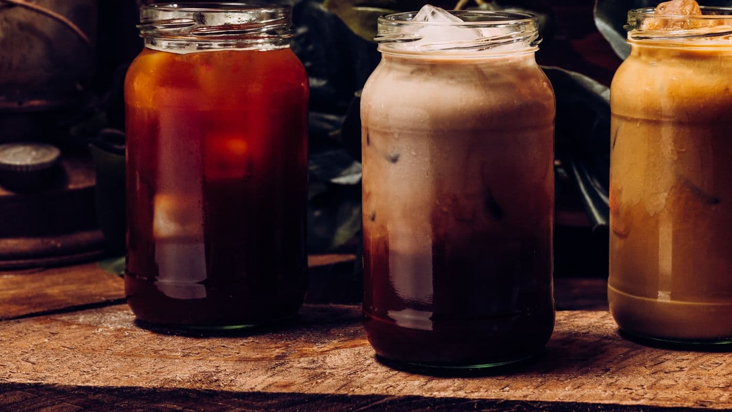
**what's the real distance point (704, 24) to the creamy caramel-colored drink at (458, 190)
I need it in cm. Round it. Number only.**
12

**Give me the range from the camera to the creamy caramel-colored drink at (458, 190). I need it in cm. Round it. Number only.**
78

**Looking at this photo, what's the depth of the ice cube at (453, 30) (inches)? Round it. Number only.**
31

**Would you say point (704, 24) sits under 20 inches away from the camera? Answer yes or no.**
no

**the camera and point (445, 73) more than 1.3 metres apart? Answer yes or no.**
no

